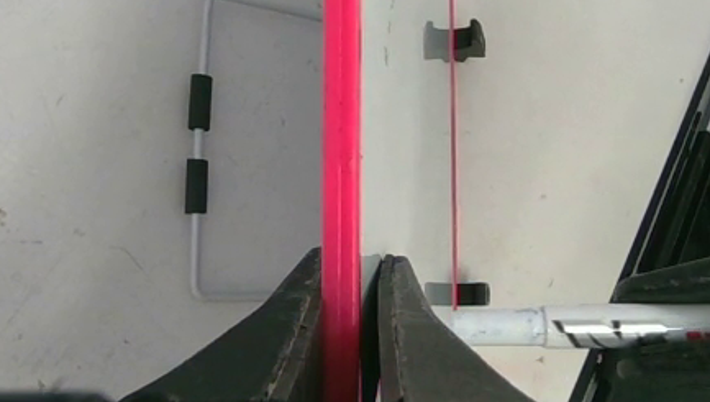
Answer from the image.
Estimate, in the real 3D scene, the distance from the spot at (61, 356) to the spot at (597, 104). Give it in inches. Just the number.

15.3

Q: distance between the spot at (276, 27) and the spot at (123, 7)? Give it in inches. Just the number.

3.1

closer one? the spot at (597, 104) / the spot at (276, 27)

spot at (276, 27)

